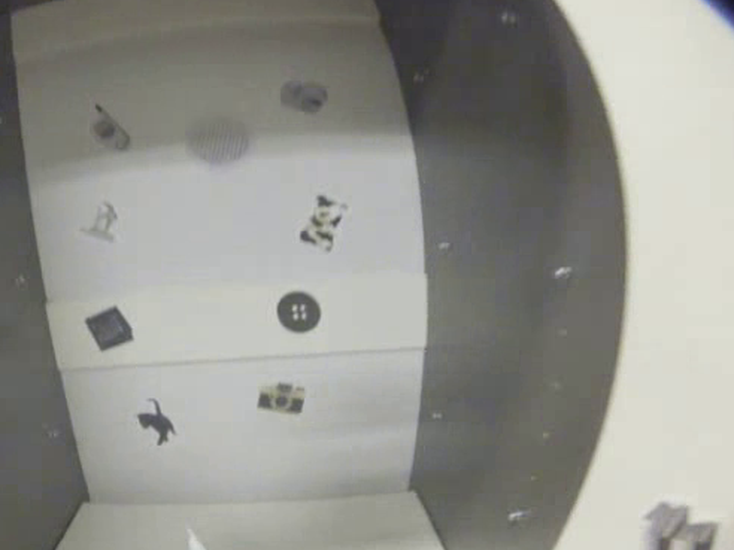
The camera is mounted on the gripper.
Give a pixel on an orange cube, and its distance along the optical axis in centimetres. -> Not in the image.
